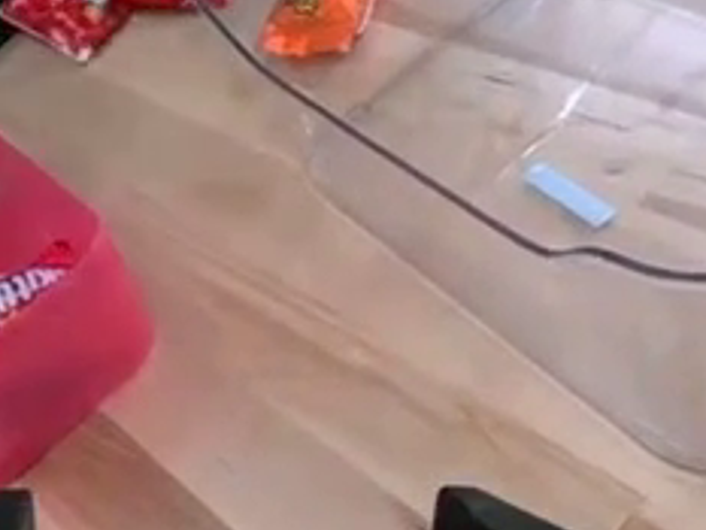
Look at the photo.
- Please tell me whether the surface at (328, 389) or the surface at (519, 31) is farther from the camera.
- The surface at (519, 31).
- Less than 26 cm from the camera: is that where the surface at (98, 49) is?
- No.
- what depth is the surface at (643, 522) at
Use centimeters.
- About 29.9 cm.
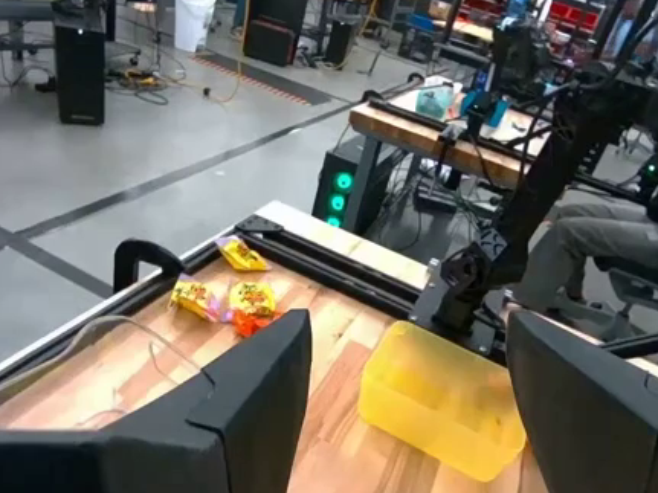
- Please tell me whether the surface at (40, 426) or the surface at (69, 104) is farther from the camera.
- The surface at (69, 104).
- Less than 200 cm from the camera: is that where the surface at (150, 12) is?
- No.
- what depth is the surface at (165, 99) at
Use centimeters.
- About 414.7 cm.
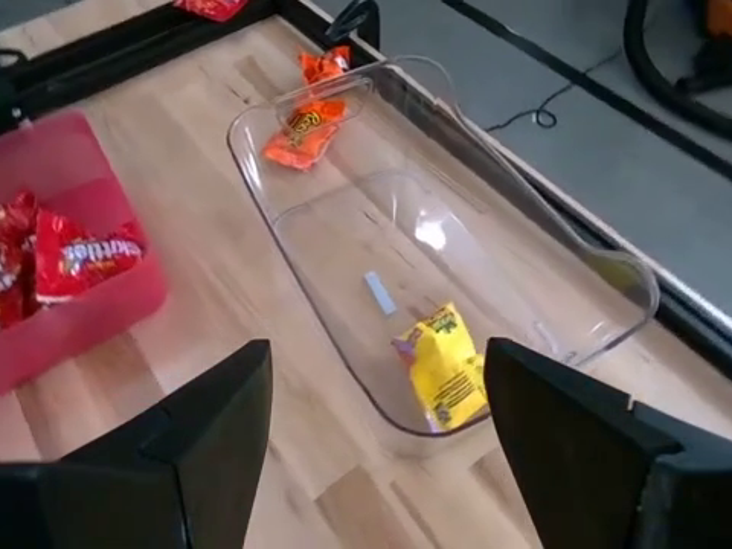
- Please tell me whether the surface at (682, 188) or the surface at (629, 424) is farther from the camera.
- The surface at (682, 188).
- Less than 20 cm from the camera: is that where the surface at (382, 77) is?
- No.
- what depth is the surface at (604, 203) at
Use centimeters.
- About 155.9 cm.
